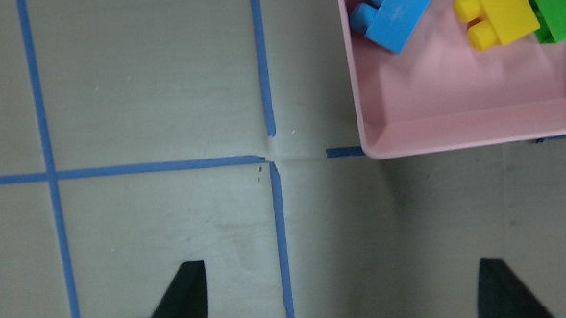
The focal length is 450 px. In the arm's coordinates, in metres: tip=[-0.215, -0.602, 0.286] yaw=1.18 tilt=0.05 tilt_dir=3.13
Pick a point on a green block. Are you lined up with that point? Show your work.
Green block: at (564, 12)
Going straight down, the gripper lands at: (330, 142)
Gap right in the image ≈ 0.216 m
Gap up in the image ≈ 0.122 m
Image right, in the arm's axes = (cos(yaw), sin(yaw)) = (cos(1.18), sin(1.18)) = (0.381, 0.925)
Image up, in the arm's axes = (-sin(yaw), cos(yaw)) = (-0.925, 0.381)
Move = gap right × image right + gap up × image up = 0.216 × (0.381, 0.925) + 0.122 × (-0.925, 0.381) = (-0.031, 0.246) m
New position = tip + move = (-0.215, -0.602) + (-0.031, 0.246) = (-0.246, -0.356) m
Distance to move = √((-0.031)² + 0.246²) = 0.248 m
Lined up (within 0.02 m)? 0.248 ≥ 0.02, so no
